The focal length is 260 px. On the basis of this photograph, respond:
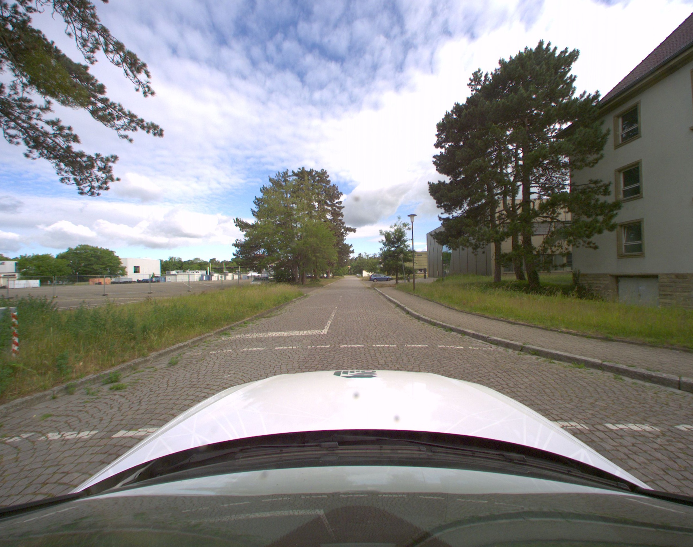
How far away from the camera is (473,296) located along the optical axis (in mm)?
10055

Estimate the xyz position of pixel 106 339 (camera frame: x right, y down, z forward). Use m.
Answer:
(-4.59, 1.25, 4.85)

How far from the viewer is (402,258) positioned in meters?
27.8

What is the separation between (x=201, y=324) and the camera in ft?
23.9

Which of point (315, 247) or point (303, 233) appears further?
point (303, 233)

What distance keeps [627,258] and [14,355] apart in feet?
83.9

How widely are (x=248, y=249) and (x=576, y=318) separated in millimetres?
37709

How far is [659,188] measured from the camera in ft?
47.2

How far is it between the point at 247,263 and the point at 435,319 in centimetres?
3557

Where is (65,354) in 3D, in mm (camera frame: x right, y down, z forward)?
(-4707, 1338, 4264)

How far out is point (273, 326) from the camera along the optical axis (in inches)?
318

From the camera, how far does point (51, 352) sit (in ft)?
14.6

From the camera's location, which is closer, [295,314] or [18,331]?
[18,331]

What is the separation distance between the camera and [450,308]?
10277mm

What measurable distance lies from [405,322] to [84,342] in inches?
302

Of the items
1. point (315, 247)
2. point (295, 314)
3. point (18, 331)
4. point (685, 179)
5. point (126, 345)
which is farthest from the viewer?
point (315, 247)

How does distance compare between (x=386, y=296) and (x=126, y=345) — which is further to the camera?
(x=386, y=296)

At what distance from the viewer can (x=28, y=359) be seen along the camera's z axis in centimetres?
385

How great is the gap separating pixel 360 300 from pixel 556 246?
11.6 m

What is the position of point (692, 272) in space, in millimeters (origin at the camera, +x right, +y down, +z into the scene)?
(17236, 26, 13096)

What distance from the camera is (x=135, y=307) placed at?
409 inches

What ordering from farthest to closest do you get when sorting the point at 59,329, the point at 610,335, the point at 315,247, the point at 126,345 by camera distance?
the point at 315,247 > the point at 59,329 > the point at 610,335 > the point at 126,345

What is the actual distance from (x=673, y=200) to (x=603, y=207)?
3156 mm
